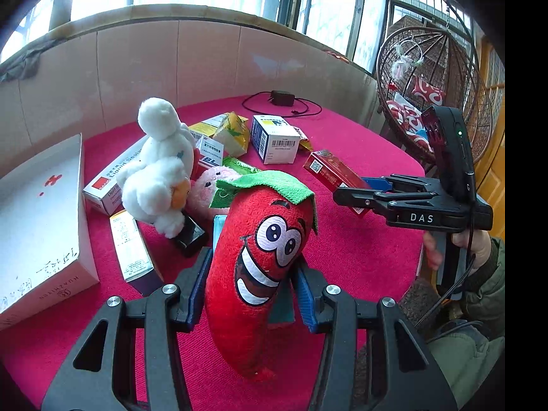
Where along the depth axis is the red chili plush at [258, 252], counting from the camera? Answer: Around 7.9 cm.
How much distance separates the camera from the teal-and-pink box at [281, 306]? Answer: The teal-and-pink box at [281, 306] sits about 10.1 cm away.
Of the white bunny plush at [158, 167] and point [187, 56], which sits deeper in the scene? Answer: The more distant is point [187, 56].
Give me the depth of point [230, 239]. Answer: 8.4 cm, roughly.
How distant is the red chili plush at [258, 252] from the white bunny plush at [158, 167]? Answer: ~10.0 cm
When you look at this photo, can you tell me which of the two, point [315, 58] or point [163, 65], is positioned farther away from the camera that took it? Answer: I'd go with point [315, 58].
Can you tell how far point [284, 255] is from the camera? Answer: The depth is 8.3 cm.
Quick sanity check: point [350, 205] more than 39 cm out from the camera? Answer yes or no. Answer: no
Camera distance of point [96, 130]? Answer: Roughly 31.3 cm from the viewpoint.
